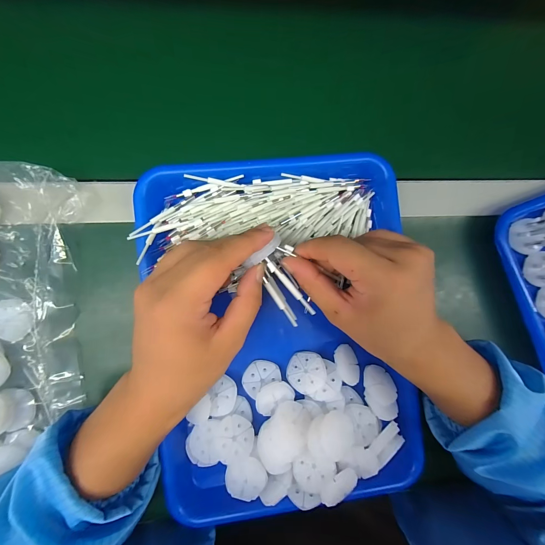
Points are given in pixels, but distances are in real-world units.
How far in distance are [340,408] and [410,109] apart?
65.7 centimetres

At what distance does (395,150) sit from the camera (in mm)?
655

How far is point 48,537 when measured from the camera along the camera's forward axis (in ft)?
0.581

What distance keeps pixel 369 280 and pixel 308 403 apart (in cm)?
15.2

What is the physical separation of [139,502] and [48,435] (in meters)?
0.086

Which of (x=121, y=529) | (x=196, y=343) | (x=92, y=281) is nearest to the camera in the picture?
(x=196, y=343)

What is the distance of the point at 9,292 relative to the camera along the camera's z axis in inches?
9.93

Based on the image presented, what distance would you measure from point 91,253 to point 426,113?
0.686m

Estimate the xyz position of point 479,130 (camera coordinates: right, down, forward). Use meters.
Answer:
(0.386, -0.264, 0.506)

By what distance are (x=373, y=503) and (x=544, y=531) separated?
13.1cm

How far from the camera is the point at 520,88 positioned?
442 mm

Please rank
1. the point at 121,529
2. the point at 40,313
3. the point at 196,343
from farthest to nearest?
1. the point at 40,313
2. the point at 121,529
3. the point at 196,343

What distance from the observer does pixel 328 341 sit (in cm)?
28.0

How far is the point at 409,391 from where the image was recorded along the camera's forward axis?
0.269 meters

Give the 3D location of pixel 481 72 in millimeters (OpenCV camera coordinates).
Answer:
(379, -361, 492)

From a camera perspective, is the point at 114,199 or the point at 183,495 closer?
the point at 183,495

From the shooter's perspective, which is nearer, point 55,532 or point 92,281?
point 55,532

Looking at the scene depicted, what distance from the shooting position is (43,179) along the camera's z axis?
0.241m

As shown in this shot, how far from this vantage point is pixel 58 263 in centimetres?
25.4

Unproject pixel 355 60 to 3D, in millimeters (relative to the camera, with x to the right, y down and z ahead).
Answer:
(189, -485, 623)

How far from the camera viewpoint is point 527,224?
0.294m

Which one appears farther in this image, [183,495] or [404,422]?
[404,422]

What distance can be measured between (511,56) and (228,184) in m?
0.552
